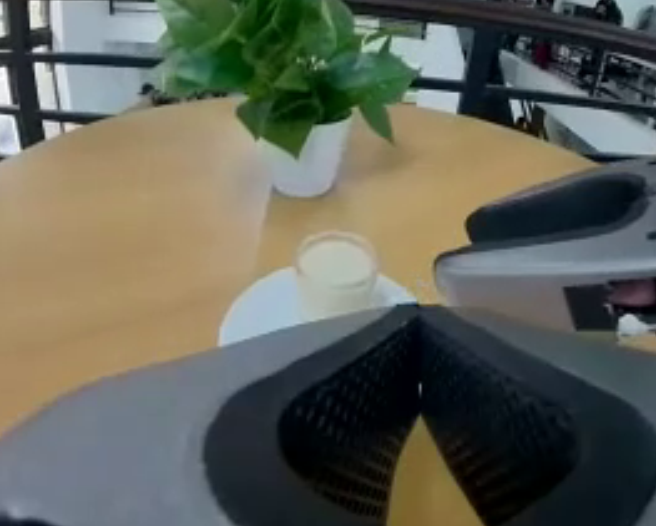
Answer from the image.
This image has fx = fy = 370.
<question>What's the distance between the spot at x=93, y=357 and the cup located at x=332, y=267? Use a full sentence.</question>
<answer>The spot at x=93, y=357 and the cup located at x=332, y=267 are 19.4 cm apart.</answer>
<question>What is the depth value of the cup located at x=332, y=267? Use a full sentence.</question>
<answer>Along the camera's viewing axis, the cup located at x=332, y=267 is 24.3 cm out.</answer>
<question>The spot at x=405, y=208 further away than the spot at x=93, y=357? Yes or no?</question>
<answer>yes</answer>
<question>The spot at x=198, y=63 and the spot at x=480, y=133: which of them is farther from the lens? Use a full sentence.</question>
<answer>In terms of distance to the camera, between the spot at x=198, y=63 and the spot at x=480, y=133 the larger belongs to the spot at x=480, y=133.</answer>
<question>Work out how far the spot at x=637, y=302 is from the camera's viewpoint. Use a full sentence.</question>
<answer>Along the camera's viewing axis, the spot at x=637, y=302 is 10.4 cm out.</answer>
